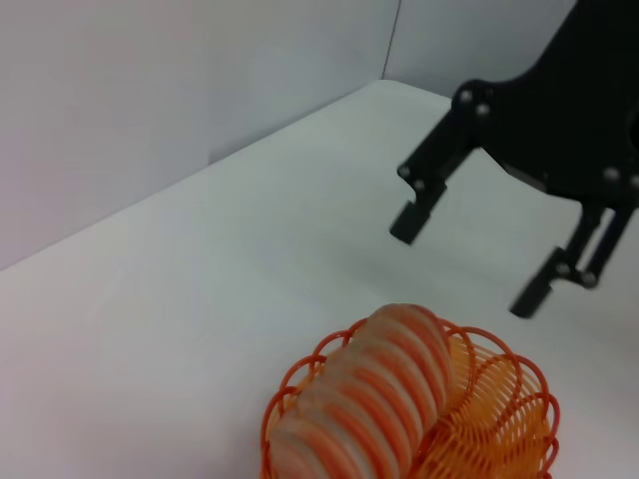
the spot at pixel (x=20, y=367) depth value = 15 in
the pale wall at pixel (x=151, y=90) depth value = 19 in
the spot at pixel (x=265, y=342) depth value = 17 in
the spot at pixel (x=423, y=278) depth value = 20 in
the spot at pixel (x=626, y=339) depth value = 19 in
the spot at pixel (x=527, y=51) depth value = 33 in
